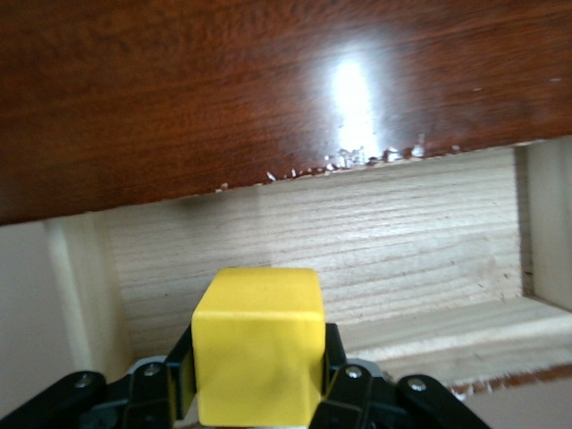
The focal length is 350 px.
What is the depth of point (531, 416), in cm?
26.8
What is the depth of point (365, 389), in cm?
10.5
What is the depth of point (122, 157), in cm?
15.2
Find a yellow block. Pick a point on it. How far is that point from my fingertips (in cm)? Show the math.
Where the fingertips would meet: pixel (265, 341), depth: about 16.4 cm
Yellow block: pixel (259, 319), depth: about 13.4 cm
Ahead = object depth - fingertip depth = 13.4 - 16.4 = -3.0 cm
Right of the fingertips: about 0.0 cm
Down from the fingertips: about -2.0 cm
Total distance = sqrt(ahead^2 + right^2 + down^2) = sqrt((-3.0)^2 + 0.0^2 + (-2.0)^2) = 3.6 cm
